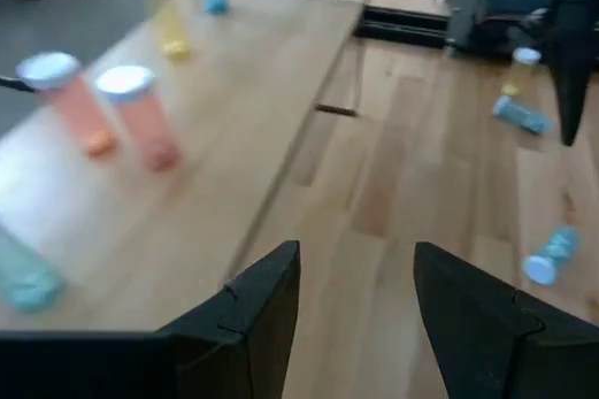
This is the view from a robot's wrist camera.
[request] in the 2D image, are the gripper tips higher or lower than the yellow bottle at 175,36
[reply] The gripper tips are lower in the 2D image.
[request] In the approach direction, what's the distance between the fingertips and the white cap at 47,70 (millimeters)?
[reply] Approx. 118 millimeters.
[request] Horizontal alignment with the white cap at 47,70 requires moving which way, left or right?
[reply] Easy: left.
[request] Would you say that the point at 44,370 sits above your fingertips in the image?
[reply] No.
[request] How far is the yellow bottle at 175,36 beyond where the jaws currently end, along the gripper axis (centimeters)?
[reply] 23.9 centimeters or so.
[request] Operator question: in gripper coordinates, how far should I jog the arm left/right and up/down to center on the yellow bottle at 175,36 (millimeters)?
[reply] Move 141 millimeters to the left and 75 millimeters up.
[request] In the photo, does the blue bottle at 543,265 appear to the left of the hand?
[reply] No.
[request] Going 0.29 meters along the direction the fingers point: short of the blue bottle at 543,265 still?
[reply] No.
